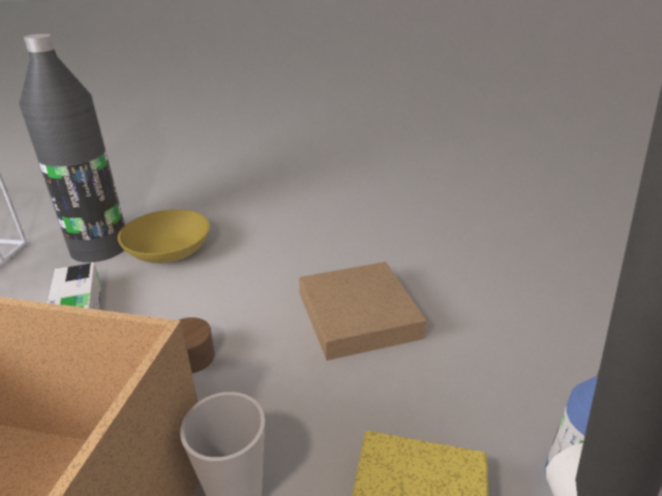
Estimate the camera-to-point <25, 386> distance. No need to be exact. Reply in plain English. Point <25, 386> sits about 47 cm away.
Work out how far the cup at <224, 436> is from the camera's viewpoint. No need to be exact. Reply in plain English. Close to 45 cm.
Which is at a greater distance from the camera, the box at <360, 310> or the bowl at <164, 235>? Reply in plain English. That's the bowl.
